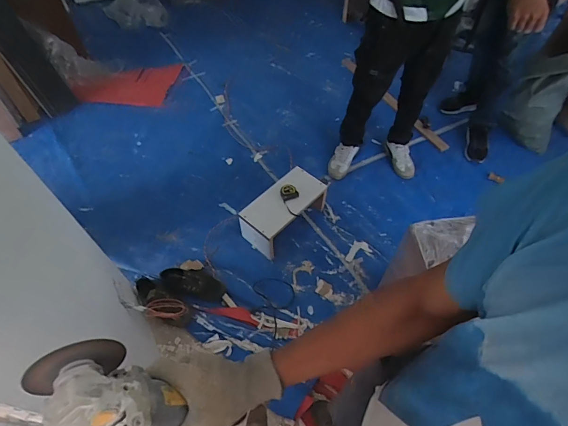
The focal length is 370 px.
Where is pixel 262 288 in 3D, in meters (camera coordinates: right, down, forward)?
(-0.087, 0.302, 1.485)

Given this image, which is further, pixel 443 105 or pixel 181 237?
pixel 443 105

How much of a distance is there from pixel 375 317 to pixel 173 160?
5.407 feet

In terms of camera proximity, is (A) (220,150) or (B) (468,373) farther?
(A) (220,150)

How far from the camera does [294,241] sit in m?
1.580

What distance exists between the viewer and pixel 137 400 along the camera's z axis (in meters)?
0.347

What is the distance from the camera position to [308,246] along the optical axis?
1.572 m

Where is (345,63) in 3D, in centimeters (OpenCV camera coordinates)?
(36.8, -89.9, 219.5)

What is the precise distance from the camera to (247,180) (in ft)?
6.044

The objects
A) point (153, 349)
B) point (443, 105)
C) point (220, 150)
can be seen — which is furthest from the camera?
point (443, 105)

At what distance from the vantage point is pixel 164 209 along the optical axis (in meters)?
1.746

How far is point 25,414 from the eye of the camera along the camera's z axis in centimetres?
45.2

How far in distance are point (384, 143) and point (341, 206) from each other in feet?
1.465

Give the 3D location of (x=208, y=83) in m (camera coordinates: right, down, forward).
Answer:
(-0.466, -0.796, 2.246)

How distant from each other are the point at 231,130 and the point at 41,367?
68.65 inches

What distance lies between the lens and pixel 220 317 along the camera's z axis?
137.1 centimetres

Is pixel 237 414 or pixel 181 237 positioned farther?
pixel 181 237

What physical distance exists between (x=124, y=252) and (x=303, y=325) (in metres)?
0.856

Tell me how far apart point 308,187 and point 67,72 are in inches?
63.88

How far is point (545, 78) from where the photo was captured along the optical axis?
158.3 centimetres

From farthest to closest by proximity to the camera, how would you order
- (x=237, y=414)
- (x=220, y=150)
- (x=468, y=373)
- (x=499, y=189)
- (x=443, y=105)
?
(x=443, y=105) → (x=220, y=150) → (x=499, y=189) → (x=237, y=414) → (x=468, y=373)

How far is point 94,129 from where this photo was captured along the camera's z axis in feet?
6.632

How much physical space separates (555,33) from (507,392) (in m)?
1.812
